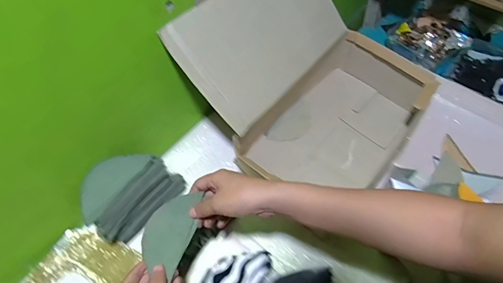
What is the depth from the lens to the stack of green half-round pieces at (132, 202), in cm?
53.3
